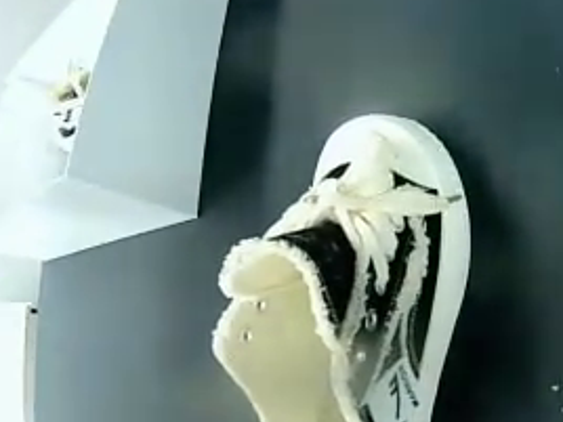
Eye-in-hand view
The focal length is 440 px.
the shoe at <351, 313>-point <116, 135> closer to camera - the shoe at <351, 313>
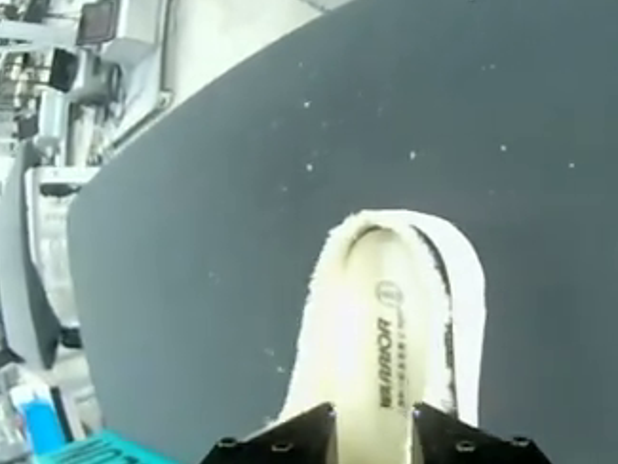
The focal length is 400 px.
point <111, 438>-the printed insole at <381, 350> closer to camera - the printed insole at <381, 350>
